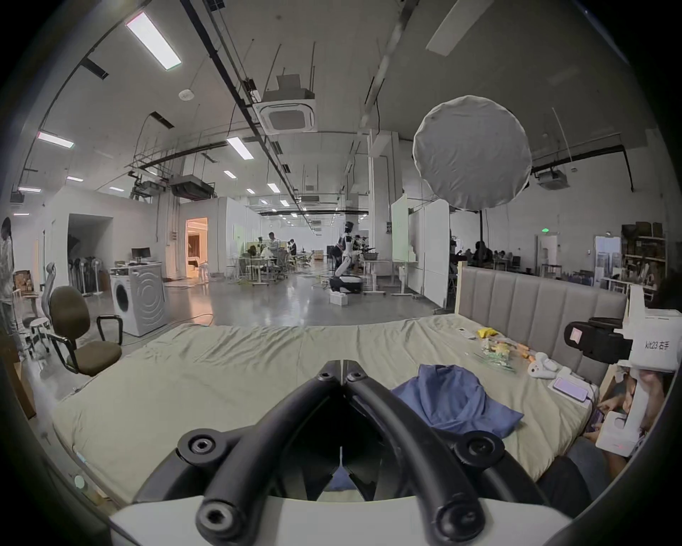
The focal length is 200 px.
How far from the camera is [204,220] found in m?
6.262

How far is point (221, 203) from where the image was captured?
6.271 m

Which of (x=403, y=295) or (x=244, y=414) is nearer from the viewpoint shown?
(x=244, y=414)

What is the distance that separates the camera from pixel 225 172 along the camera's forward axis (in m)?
6.632

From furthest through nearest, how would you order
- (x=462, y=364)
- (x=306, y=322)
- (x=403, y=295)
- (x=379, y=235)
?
(x=379, y=235) → (x=403, y=295) → (x=306, y=322) → (x=462, y=364)

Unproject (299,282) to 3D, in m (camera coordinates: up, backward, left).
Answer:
(-0.249, -5.795, 1.222)

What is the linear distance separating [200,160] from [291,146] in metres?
3.522

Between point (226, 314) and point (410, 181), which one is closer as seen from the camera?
point (226, 314)

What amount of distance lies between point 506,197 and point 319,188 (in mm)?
8058

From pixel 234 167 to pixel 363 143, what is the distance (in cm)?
513.7

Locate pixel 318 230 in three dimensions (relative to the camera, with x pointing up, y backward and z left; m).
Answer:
(1.730, -7.923, 0.898)

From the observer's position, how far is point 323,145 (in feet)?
21.895

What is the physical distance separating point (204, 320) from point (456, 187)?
3.437 meters

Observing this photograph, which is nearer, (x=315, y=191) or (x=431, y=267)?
(x=431, y=267)

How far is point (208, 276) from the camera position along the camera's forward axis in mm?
5944

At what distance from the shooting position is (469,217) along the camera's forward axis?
766.7 cm

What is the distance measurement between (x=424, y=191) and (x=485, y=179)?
6.450 metres

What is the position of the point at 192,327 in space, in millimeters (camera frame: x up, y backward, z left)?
(-345, -1051, 963)

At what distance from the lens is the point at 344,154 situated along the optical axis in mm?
7026

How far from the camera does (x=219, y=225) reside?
20.746ft

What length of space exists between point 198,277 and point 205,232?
6.136ft

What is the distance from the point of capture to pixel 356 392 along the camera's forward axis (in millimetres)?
82

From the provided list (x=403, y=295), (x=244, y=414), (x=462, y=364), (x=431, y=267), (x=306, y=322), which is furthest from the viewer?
(x=403, y=295)
